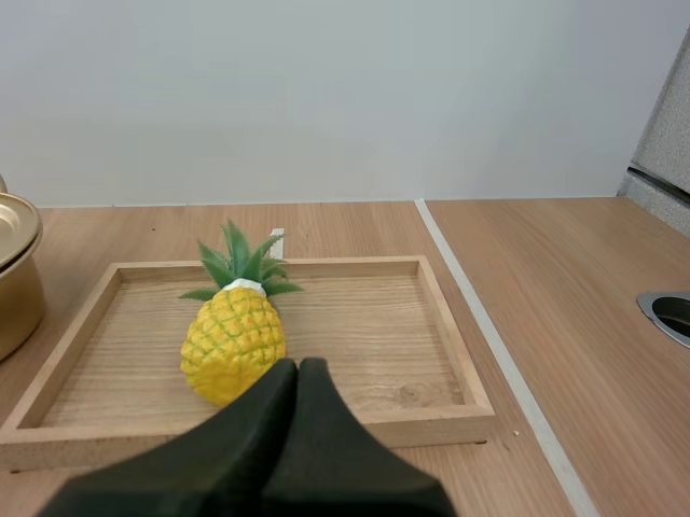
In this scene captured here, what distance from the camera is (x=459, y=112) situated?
0.44 meters

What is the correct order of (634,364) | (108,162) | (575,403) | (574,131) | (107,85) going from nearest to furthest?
(575,403) < (634,364) < (107,85) < (108,162) < (574,131)

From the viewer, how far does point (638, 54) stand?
428mm

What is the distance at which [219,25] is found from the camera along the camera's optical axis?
1.224ft

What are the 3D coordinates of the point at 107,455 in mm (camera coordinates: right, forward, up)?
(-127, 218, -102)

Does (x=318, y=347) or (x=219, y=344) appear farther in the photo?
(x=318, y=347)

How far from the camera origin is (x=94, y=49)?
37.4cm

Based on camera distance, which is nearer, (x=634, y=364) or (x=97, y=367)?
(x=97, y=367)

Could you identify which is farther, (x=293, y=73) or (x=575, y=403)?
(x=293, y=73)

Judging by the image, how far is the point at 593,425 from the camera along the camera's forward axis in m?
0.25

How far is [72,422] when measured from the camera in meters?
0.23

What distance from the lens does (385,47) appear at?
39.9 centimetres

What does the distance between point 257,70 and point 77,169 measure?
219mm

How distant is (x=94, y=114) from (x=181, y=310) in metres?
0.24

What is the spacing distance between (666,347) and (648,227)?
0.670ft

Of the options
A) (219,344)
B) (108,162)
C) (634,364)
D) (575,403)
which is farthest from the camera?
(108,162)

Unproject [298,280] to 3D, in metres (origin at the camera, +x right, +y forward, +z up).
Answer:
(-0.041, 0.345, -0.015)

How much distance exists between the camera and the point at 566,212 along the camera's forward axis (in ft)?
1.56

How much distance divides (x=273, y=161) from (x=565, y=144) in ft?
1.09

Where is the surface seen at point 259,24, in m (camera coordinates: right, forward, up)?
(-0.080, 0.376, 0.217)

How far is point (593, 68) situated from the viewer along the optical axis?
431 millimetres

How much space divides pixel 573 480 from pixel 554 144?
37.5cm

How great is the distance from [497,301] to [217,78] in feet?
1.08
